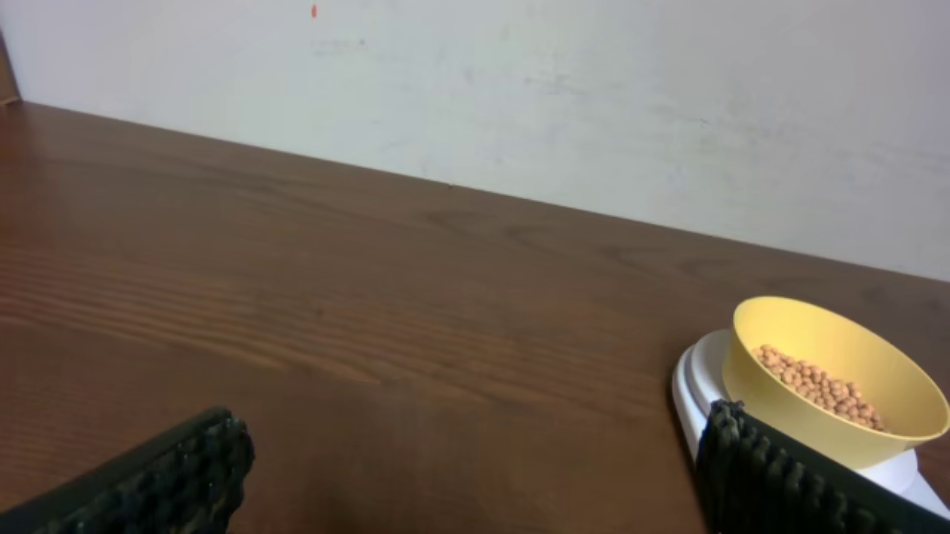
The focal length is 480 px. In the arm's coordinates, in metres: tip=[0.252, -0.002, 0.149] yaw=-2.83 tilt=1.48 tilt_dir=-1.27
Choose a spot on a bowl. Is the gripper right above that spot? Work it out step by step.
Bowl: pixel (806, 331)
Spot straight below the gripper: below the picture
Gap right in the picture: about 0.259 m
Gap up in the picture: about 0.210 m
Picture right, in the arm's axes = (cos(yaw), sin(yaw)) = (cos(-2.83), sin(-2.83)) = (-0.952, -0.307)
Picture up, in the arm's axes = (-sin(yaw), cos(yaw)) = (0.307, -0.952)
Move = gap right * picture right + gap up * picture up = 0.259 * (-0.952, -0.307) + 0.210 * (0.307, -0.952) = (-0.182, -0.279) m
Target = tip + move = (0.252, -0.002) + (-0.182, -0.279) = (0.070, -0.281) m
Distance to move = sqrt((-0.182)^2 + (-0.279)^2) = 0.333 m
Lined up (within 0.02 m)? 0.333 >= 0.02, so no
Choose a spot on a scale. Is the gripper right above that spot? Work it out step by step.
Scale: pixel (698, 376)
Spot straight below the gripper: below the picture
Gap right in the picture: about 0.178 m
Gap up in the picture: about 0.181 m
Picture right, in the arm's axes = (cos(yaw), sin(yaw)) = (cos(-2.83), sin(-2.83)) = (-0.952, -0.307)
Picture up, in the arm's axes = (-sin(yaw), cos(yaw)) = (0.307, -0.952)
Move = gap right * picture right + gap up * picture up = 0.178 * (-0.952, -0.307) + 0.181 * (0.307, -0.952) = (-0.114, -0.227) m
Target = tip + move = (0.252, -0.002) + (-0.114, -0.227) = (0.138, -0.229) m
Distance to move = sqrt((-0.114)^2 + (-0.227)^2) = 0.254 m
Lined up (within 0.02 m)? 0.254 >= 0.02, so no
